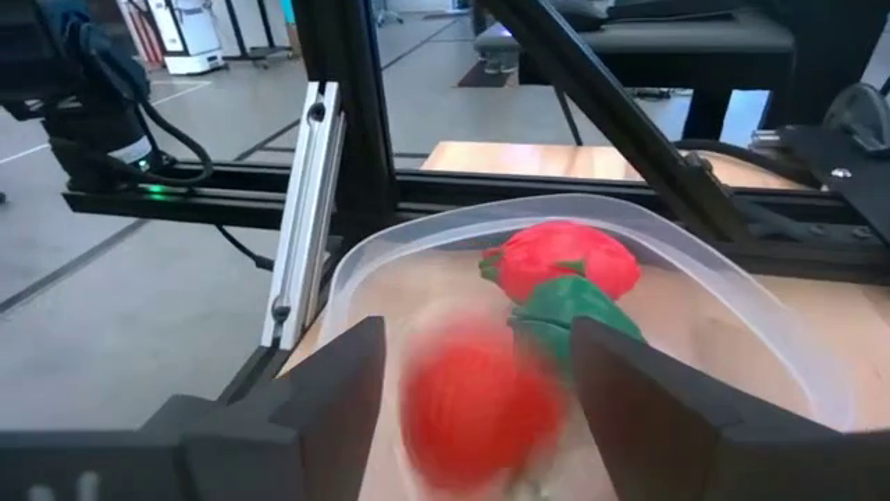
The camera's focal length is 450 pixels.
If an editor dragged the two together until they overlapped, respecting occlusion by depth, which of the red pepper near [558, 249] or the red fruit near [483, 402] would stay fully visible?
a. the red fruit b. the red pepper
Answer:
a
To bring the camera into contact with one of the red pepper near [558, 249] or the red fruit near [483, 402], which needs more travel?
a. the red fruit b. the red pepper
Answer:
b
